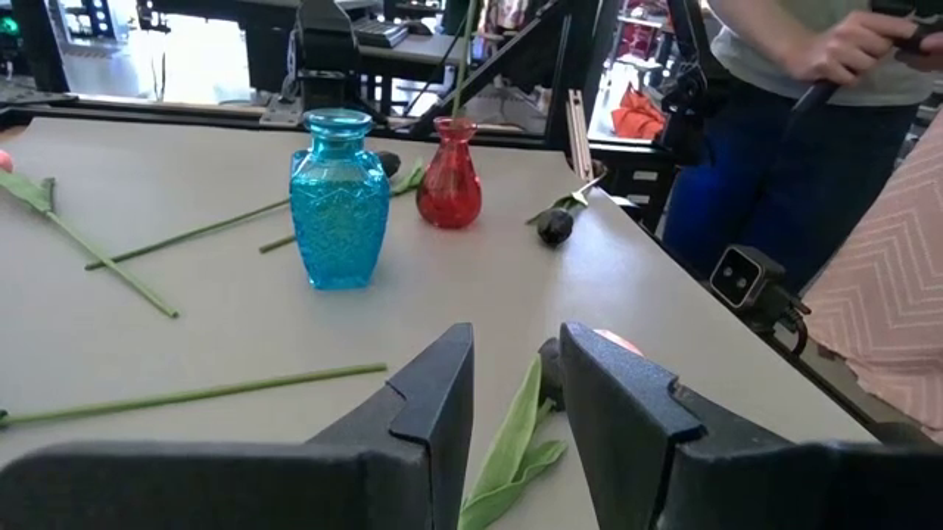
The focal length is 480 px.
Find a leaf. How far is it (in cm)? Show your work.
Location: (507, 440)
Edge pixels: (488, 491), (540, 378)
Apparent size = √((540 − 488)² + (491 − 378)²) = 124 px
True size ≈ 6.5 cm
Depth = focal length × true size / apparent size = 480 × 6.5 / 124 = 25.2 cm
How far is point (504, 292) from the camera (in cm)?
40.2
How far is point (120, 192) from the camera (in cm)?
46.1
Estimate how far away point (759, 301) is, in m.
0.408
